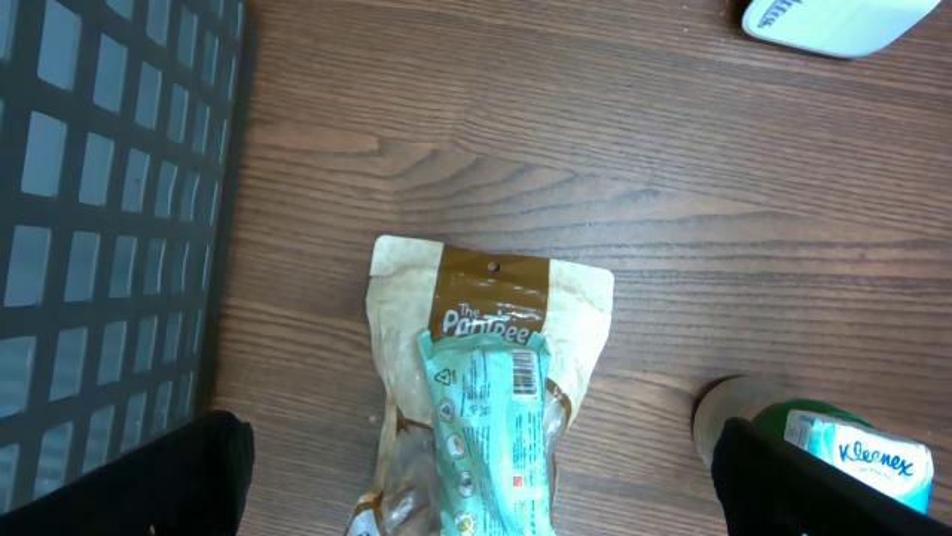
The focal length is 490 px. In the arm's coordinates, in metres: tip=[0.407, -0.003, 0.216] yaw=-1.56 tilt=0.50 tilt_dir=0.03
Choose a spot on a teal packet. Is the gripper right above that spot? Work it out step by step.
Teal packet: pixel (487, 372)
Where the gripper would land: (478, 341)
Gap right in the picture ≈ 0.005 m
Gap up in the picture ≈ -0.016 m
Picture right, in the arm's axes = (cos(yaw), sin(yaw)) = (cos(-1.56), sin(-1.56)) = (0.011, -1.000)
Picture up, in the arm's axes = (-sin(yaw), cos(yaw)) = (1.000, 0.011)
Move = gap right × picture right + gap up × picture up = 0.005 × (0.011, -1.000) + (-0.016) × (1.000, 0.011) = (-0.016, -0.005) m
New position = tip + move = (0.407, -0.003) + (-0.016, -0.005) = (0.391, -0.008) m
Distance to move = √((-0.016)² + (-0.005)²) = 0.017 m
Lined up (within 0.02 m)? 0.017 < 0.02, so yes
